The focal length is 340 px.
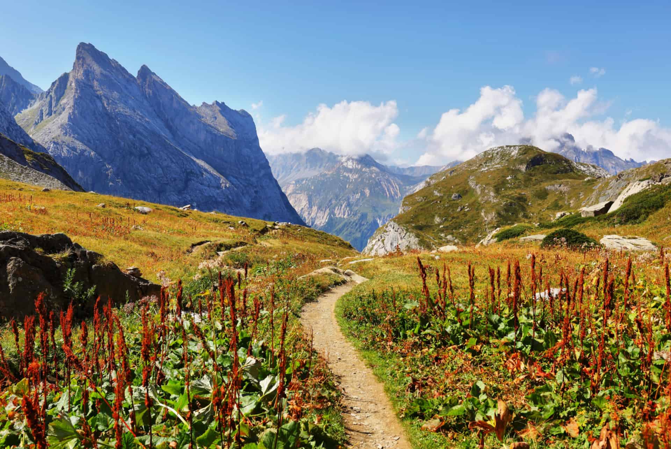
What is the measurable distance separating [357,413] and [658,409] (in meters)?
5.58

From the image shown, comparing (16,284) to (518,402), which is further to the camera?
(16,284)

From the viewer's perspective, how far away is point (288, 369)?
716 cm

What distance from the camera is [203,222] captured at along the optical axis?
6319 centimetres

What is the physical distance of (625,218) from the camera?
4166 cm

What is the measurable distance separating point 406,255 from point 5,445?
106 ft

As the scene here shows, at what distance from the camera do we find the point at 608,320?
827 cm

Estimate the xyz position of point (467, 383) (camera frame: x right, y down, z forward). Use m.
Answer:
(3.21, 3.85, 8.14)

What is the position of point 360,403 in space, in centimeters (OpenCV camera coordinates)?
(64, 456, 853)

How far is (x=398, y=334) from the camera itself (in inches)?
483

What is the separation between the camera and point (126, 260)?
24.4m

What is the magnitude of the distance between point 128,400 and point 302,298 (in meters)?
14.6

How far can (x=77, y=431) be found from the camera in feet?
12.8

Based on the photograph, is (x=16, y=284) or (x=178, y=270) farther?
(x=178, y=270)

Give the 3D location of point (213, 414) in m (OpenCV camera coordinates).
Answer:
(-1.55, 2.42, 4.26)

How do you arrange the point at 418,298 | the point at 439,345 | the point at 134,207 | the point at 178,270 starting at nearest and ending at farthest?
the point at 439,345 → the point at 418,298 → the point at 178,270 → the point at 134,207

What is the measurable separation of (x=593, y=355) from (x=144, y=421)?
27.0 ft

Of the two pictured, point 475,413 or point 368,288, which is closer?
point 475,413

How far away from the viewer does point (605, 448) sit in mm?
4871

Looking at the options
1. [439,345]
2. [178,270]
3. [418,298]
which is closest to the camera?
[439,345]

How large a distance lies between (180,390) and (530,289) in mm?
14126

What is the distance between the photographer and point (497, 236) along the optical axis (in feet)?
170

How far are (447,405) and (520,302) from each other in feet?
13.3
